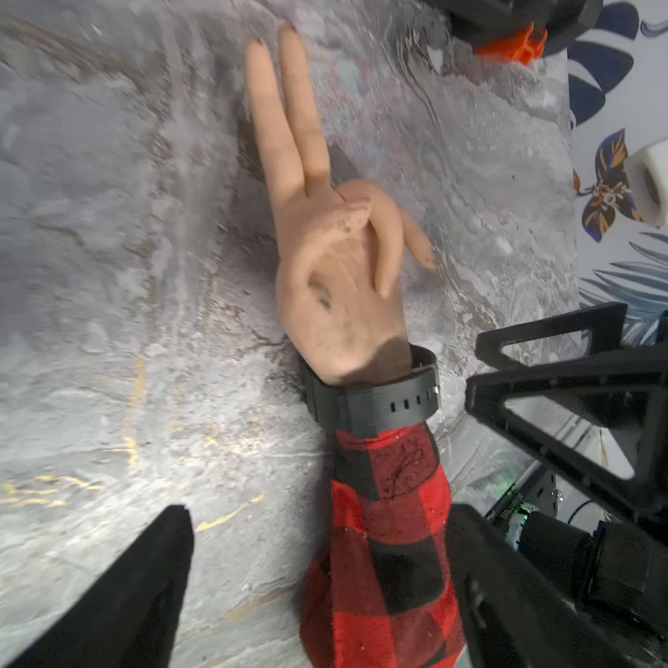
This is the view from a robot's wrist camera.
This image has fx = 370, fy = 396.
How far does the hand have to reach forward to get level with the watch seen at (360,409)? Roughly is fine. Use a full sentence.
Moving straight along its axis, the tool tip reaches the level of the watch seen at (360,409) after 8 centimetres.
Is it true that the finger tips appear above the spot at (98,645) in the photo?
Yes.
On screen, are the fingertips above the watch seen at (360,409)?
No.
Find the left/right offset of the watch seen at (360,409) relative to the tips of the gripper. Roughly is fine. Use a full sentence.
The off-center distance of the watch seen at (360,409) from the gripper centerline is 2 centimetres to the right.
